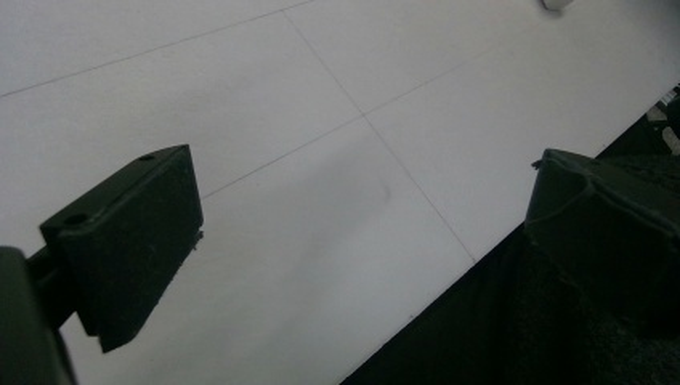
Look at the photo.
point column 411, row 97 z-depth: 227 mm.
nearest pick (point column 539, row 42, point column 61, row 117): Point column 61, row 117.
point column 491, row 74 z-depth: 253 mm.
